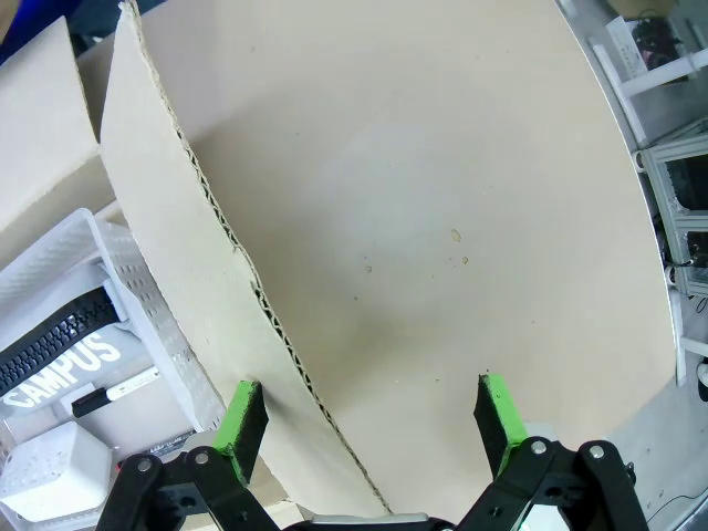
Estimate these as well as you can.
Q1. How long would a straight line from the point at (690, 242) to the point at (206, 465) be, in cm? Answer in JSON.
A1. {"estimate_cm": 157}

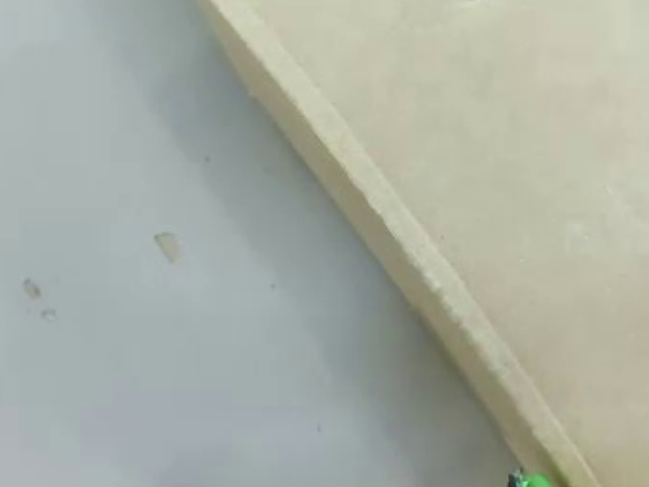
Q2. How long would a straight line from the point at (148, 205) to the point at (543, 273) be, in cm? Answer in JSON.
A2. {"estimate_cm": 15}

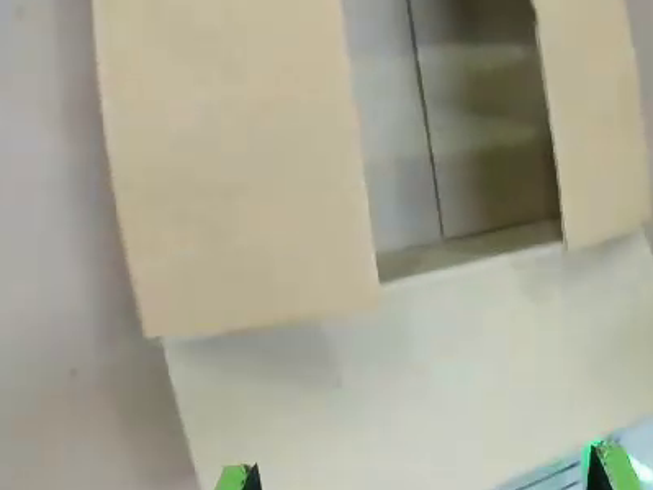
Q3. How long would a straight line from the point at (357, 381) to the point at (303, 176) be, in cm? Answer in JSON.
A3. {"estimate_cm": 12}

